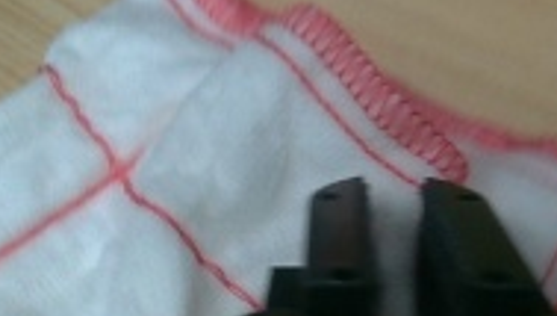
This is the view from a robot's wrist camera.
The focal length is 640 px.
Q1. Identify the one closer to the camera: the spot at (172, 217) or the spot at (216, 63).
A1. spot at (172, 217)

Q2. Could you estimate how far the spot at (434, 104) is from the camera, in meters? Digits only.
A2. 0.139

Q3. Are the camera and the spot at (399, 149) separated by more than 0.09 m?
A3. Yep

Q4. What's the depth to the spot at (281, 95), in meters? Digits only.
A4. 0.122

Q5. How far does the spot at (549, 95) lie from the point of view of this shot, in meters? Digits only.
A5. 0.136

